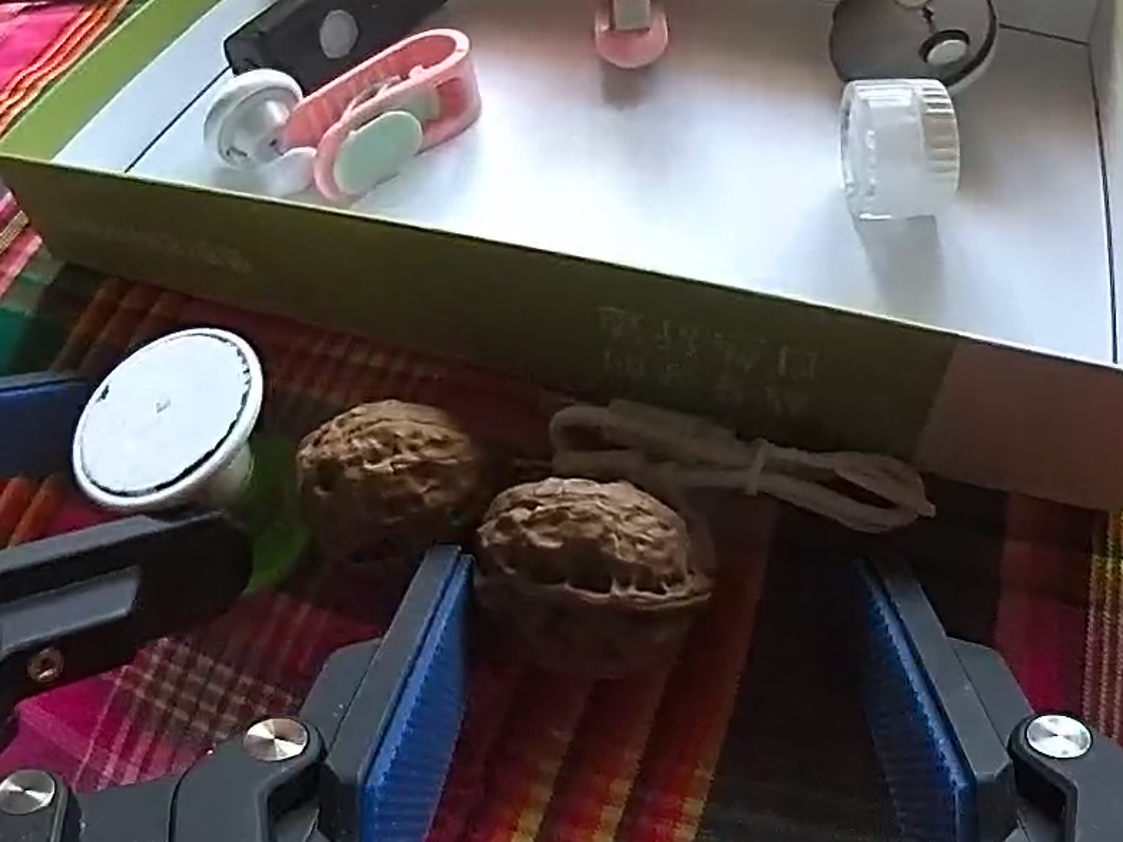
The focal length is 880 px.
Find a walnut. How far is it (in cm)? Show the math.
Location: (394, 474)
Endpoints: (386, 400), (399, 550)
Size in the image = √((399 - 386)² + (550 - 400)²) = 151 px
Actual size ≈ 2.1 cm
Distance from the camera = focal length · actual size / size in the image = 880 · 2.1 / 151 = 12.2 cm
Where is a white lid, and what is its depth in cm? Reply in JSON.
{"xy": [164, 428], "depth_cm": 11.4}
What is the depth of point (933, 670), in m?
0.088
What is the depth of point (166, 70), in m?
0.205
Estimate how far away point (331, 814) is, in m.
0.069
